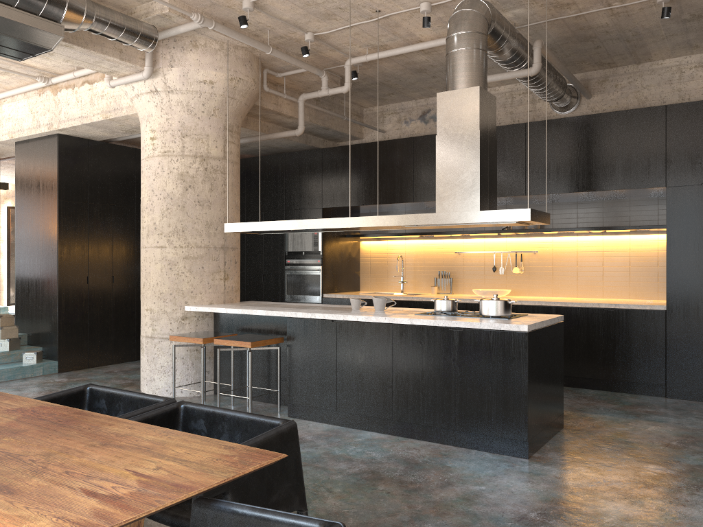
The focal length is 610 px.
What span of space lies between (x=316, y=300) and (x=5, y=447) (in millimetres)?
6658

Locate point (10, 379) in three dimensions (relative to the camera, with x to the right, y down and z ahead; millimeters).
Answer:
(-4006, 1359, 7155)

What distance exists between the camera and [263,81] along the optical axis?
693 cm

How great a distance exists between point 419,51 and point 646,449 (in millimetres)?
4702

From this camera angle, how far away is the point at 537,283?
315 inches

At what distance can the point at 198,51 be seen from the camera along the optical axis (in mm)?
6121

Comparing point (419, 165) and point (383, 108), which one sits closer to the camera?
point (419, 165)

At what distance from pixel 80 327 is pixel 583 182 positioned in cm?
643

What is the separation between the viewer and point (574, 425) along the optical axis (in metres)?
5.19

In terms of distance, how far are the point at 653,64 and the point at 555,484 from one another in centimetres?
559

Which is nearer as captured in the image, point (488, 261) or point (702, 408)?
point (702, 408)

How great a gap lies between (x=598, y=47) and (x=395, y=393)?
4633 mm

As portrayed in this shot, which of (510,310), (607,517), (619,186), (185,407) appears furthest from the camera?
(619,186)

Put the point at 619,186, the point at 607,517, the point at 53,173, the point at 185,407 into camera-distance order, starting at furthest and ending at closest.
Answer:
the point at 53,173 → the point at 619,186 → the point at 607,517 → the point at 185,407

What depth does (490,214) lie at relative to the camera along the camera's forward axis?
4658 millimetres

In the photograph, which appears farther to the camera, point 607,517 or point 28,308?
point 28,308

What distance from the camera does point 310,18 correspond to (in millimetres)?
5981

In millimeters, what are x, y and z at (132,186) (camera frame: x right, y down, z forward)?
(-3081, -1079, 8580)

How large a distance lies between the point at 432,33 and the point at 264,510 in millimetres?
5761

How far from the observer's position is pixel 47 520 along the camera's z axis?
1.48m

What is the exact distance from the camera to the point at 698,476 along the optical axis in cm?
395

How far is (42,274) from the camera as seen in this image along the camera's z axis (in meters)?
7.83

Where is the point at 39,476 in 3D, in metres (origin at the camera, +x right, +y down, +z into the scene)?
(-0.92, 0.63, 1.79)
